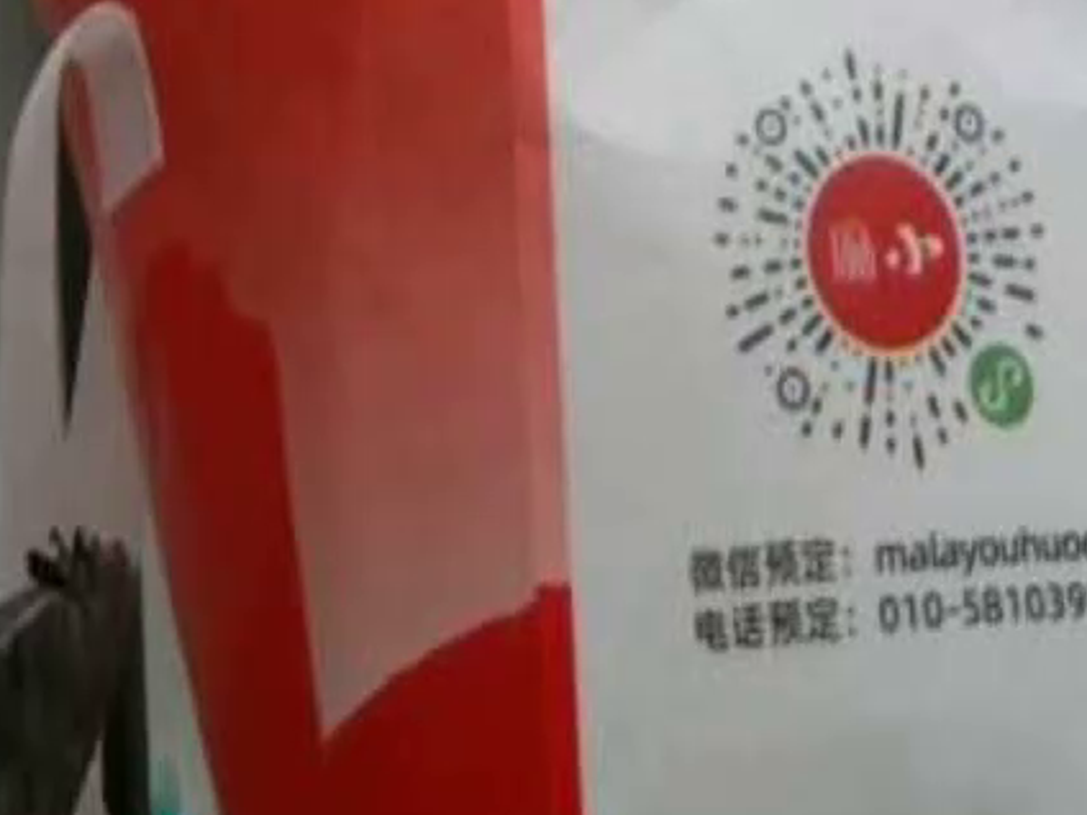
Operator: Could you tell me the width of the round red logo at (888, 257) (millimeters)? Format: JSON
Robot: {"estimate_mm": 22}
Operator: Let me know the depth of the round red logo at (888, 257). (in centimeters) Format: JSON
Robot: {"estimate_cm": 17.7}
